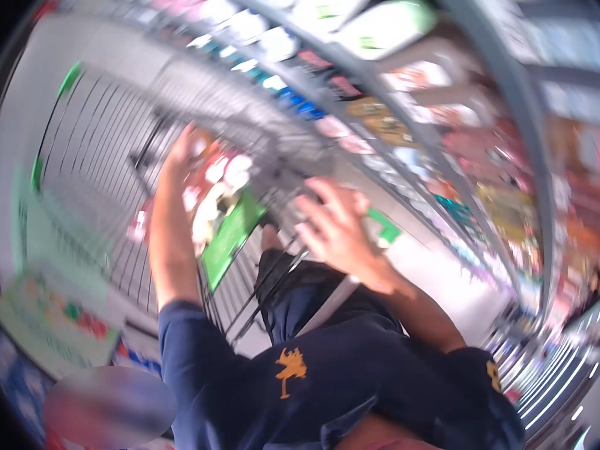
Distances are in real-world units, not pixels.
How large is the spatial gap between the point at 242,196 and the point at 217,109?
0.664 meters

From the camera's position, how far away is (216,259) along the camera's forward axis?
23.18 inches

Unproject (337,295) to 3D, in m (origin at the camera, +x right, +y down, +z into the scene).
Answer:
(0.066, 0.126, 0.393)

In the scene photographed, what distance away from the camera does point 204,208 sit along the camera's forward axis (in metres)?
0.610

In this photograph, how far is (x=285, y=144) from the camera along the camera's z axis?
113.2cm

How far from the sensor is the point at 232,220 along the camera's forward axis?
0.611 metres

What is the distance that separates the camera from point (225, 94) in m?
0.969

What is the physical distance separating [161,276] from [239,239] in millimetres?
280

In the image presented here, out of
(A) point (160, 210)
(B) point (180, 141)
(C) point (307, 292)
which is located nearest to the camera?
(A) point (160, 210)

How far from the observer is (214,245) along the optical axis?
0.628m

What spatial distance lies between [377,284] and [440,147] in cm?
44.1

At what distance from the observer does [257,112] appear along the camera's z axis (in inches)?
39.82

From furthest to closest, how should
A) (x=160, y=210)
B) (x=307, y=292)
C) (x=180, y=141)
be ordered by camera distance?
1. (x=307, y=292)
2. (x=180, y=141)
3. (x=160, y=210)

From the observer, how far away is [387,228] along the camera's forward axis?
1.212 feet

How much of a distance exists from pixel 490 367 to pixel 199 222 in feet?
2.394

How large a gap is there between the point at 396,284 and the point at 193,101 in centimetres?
113.5

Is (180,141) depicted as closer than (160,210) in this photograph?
No

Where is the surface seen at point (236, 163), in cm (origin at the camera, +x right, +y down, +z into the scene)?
(-16.6, -15.7, 56.6)

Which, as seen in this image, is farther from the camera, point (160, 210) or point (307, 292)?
point (307, 292)

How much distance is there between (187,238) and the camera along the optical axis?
0.354 metres

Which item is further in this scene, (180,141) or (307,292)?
(307,292)

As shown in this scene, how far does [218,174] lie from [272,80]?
47.1 cm

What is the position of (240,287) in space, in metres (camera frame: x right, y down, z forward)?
(-0.205, 0.211, 0.744)
